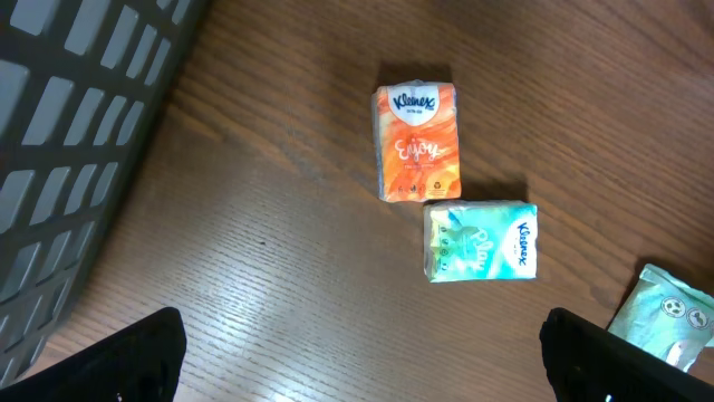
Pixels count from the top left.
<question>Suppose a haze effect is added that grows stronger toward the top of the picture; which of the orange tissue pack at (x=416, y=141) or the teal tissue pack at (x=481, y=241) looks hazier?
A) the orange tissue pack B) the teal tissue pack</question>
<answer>A</answer>
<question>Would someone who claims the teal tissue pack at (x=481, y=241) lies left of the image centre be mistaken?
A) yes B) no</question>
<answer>A</answer>
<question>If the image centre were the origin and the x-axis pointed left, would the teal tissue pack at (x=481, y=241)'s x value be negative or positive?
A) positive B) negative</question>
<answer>B</answer>
